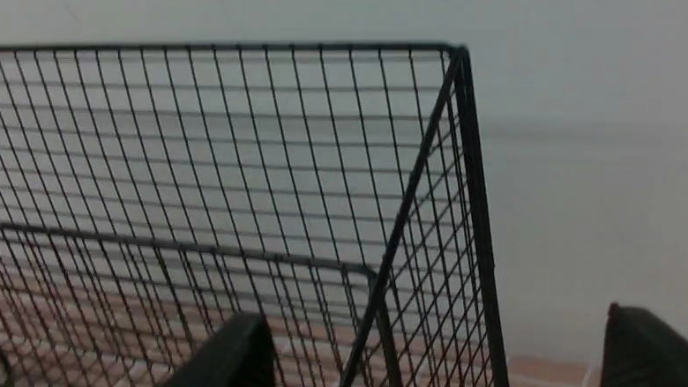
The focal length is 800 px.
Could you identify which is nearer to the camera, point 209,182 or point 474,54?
point 474,54

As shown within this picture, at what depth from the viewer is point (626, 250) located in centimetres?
40.9

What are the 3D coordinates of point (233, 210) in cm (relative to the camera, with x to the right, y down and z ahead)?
(-6.8, 1.0, 50.1)

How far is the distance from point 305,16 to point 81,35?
0.520ft

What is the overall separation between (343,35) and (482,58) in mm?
76

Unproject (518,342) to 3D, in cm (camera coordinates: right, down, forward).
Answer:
(10.4, 8.9, 47.8)

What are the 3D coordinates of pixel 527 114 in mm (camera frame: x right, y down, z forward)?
(90, -39, 386)

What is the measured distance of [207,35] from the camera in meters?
0.45

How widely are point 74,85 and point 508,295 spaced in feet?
0.96

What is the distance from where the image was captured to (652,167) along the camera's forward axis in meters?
0.37

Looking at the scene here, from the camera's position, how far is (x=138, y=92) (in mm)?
493

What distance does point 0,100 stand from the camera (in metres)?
0.53

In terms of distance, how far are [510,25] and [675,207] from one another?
12.1 centimetres

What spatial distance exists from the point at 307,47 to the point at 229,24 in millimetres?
72

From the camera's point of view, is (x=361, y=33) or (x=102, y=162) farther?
(x=102, y=162)

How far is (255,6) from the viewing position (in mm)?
424

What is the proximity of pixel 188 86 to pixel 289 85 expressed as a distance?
0.07 metres

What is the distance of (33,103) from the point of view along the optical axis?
0.53 meters

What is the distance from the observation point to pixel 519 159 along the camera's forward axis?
0.41 metres

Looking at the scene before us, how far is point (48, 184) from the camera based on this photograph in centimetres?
56.4
